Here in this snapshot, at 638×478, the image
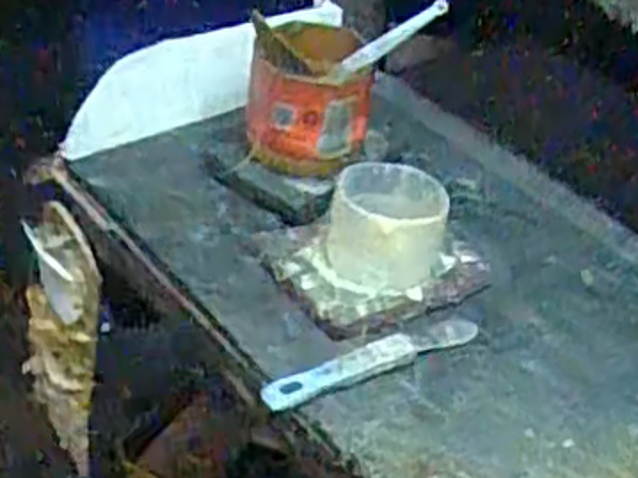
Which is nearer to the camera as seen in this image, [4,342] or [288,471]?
[288,471]

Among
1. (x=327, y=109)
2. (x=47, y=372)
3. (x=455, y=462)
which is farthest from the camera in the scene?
(x=47, y=372)

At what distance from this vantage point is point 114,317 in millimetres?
672

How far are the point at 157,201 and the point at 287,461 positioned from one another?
0.23 m

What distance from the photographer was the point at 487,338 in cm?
60.5

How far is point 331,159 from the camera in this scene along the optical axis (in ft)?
2.24

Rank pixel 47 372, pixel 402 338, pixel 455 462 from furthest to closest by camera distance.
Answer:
pixel 47 372
pixel 402 338
pixel 455 462

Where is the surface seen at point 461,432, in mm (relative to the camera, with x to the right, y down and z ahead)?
(75, 102, 541)

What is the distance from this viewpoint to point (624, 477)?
519 millimetres

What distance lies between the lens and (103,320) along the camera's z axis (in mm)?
699

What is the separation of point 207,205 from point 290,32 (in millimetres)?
128

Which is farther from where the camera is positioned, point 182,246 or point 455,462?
point 182,246

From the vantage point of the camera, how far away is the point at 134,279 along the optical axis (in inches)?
26.33

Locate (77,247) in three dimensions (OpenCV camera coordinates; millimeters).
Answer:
(-165, 6, 719)

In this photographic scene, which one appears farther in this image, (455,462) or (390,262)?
(390,262)

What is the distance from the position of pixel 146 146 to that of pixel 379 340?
25.2cm

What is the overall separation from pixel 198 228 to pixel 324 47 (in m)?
0.15

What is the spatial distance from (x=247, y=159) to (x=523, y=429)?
0.866 feet

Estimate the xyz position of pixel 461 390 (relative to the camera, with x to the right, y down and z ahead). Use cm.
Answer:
(7.8, 8.3, 56.3)

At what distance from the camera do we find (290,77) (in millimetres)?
675

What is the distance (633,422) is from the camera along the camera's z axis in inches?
21.91

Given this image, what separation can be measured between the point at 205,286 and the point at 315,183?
0.338ft

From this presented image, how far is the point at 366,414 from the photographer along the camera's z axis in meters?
0.54
